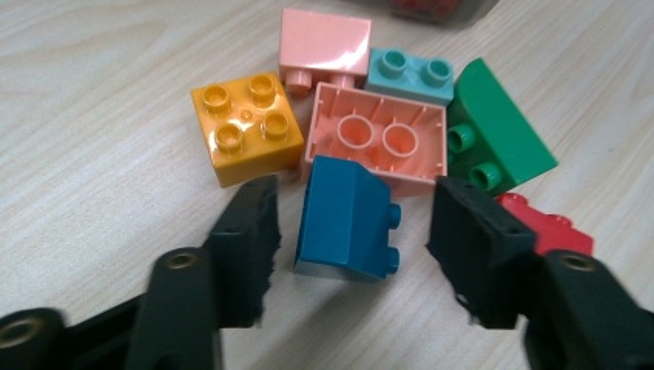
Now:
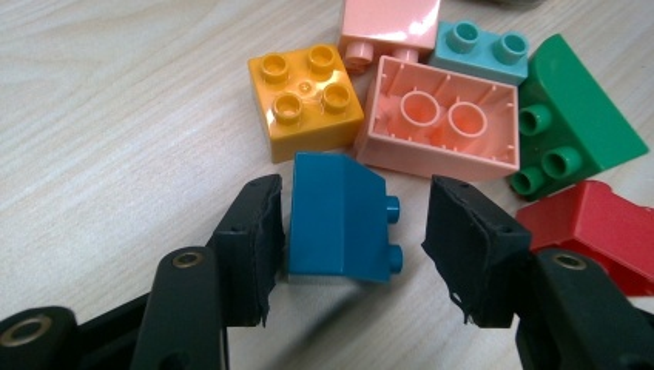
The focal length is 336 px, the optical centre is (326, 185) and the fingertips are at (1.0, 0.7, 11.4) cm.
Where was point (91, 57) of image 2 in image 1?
[35, 89]
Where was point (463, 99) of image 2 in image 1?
[398, 120]
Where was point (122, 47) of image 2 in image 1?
[68, 77]
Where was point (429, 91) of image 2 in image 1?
[366, 114]
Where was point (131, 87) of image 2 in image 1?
[78, 117]
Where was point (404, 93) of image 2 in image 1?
[341, 117]
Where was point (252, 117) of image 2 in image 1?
[200, 144]
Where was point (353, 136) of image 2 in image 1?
[297, 159]
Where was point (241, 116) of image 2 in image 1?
[189, 142]
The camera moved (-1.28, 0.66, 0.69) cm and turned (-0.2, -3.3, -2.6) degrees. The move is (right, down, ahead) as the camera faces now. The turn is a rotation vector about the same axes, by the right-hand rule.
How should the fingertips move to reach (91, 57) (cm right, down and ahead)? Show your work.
Same point in image 1: (35, 89)
Lens distortion: small
Without the rotation = (35, 89) rotated by (0.2, 3.3, 2.6) degrees = (71, 80)
Disparity in y = 80 - 57 = 23 px
Pixels from centre = 80 - 185 = -105 px
Depth = (focal length * move down - pixels from centre * move ahead) / disparity = (336 * 0.66 - (-105) * 0.69) / 23 = (221.76 - (-72.45)) / 23 = 294.21 / 23 = 12.8 cm
Right of the camera = (x - centre x) * depth / focal length = (91 - 326) * 12.8 / 336 = -9.0 cm
Down from the camera = (y - centre y) * depth / focal length = (57 - 185) * 12.8 / 336 = -4.9 cm
Offset = (right, down, depth) - fingertips = (-9.0, -4.9, 12.8) - (1.0, 0.7, 11.4) = (-10.0, -5.6, 1.4) cm
If I closed now, would that point be between the fingertips? no
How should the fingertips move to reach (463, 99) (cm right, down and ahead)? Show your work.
Same point in image 1: (398, 120)
Lens distortion: small
Without the rotation = (398, 120) rotated by (0.2, 3.3, 2.6) degrees = (422, 122)
Disparity in x = 422 - 463 = -41 px
Pixels from centre = 422 - 326 = 96 px
Depth = (focal length * move right - pixels from centre * move ahead) / disparity = (336 * (-1.28) - 96 * 0.69) / (-41) = (-430.08 - 66.24) / (-41) = -496.32 / (-41) = 12.1 cm
Right of the camera = (x - centre x) * depth / focal length = (463 - 326) * 12.1 / 336 = 4.9 cm
Down from the camera = (y - centre y) * depth / focal length = (99 - 185) * 12.1 / 336 = -3.1 cm
Offset = (right, down, depth) - fingertips = (4.9, -3.1, 12.1) - (1.0, 0.7, 11.4) = (3.9, -3.8, 0.7) cm
If I closed now, would that point be between the fingertips? no
